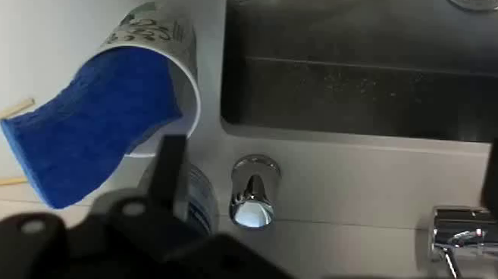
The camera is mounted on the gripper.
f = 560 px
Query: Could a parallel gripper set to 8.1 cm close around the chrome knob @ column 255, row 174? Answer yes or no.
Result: Yes.
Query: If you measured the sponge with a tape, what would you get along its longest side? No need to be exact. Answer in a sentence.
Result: That's around 11 cm.
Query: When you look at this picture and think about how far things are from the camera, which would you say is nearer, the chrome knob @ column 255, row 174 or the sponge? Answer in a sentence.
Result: That's the sponge.
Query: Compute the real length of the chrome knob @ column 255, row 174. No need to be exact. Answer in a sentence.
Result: I'd put the chrome knob @ column 255, row 174 at 7 cm.
